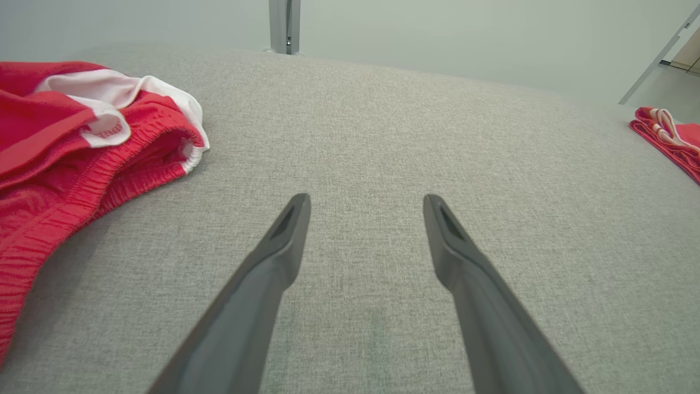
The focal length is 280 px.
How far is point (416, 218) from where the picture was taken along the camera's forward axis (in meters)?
0.192

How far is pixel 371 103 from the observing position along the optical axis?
281mm

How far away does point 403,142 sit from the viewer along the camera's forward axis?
0.243 metres

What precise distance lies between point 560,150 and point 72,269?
15.38 inches

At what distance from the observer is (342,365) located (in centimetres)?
13.9

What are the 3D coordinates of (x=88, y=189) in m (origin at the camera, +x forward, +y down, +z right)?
(0.146, -0.004, -0.138)

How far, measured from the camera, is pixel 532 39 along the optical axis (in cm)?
63.5

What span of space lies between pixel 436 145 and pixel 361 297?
0.152 metres

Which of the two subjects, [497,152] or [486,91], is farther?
[486,91]

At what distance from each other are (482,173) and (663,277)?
153 millimetres

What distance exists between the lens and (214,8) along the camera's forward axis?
0.560 meters

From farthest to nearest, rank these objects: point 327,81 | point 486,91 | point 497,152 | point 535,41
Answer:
point 535,41 → point 486,91 → point 327,81 → point 497,152

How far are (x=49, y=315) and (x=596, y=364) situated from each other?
0.961 ft

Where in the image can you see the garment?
(689, 150)

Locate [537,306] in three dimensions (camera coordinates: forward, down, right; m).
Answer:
(0.169, 0.067, 0.114)

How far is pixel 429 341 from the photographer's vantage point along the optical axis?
15.0 centimetres

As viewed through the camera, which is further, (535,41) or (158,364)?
(535,41)

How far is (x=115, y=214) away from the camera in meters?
0.166
